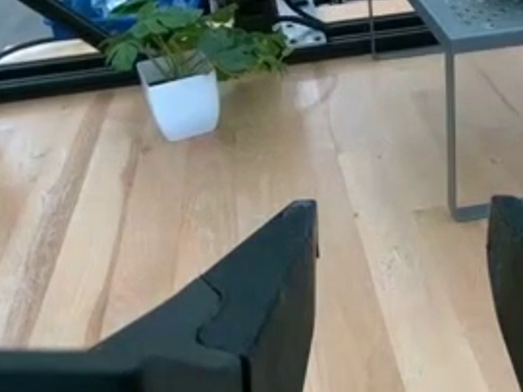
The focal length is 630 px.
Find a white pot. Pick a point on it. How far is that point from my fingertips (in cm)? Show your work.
Where the fingertips would meet: at (398, 223), depth: about 10.9 cm
White pot: at (182, 99), depth: about 59.8 cm
Forward = object depth - fingertip depth = 59.8 - 10.9 = 48.9 cm
Right of the fingertips: about -15.9 cm
Down from the fingertips: about -3.5 cm
Total distance = sqrt(forward^2 + right^2 + down^2) = sqrt(48.9^2 + (-15.9)^2 + (-3.5)^2) = 51.5 cm
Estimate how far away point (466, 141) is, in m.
0.58
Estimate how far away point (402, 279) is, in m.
0.44
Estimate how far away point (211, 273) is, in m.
0.07
